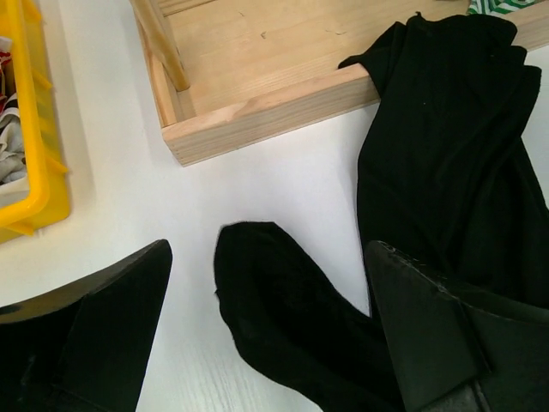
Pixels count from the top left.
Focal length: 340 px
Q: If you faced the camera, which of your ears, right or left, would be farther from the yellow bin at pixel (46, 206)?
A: left
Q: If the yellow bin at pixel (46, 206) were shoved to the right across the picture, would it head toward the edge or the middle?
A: the middle
